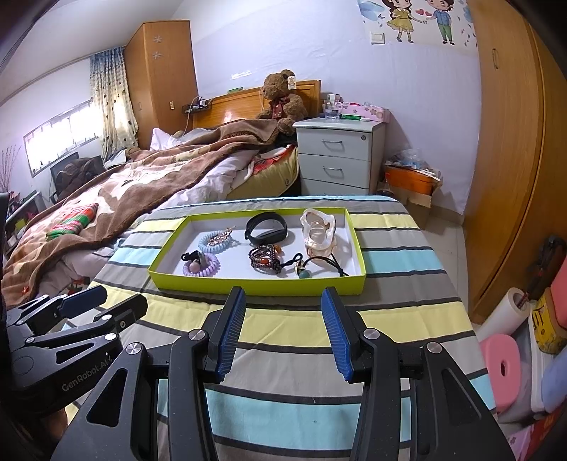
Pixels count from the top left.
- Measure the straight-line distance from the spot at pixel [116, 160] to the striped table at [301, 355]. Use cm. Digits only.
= 268.4
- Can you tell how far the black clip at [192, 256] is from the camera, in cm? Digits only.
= 29.0
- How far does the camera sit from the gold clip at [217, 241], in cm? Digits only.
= 33.6
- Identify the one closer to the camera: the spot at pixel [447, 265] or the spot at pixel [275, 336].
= spot at pixel [275, 336]
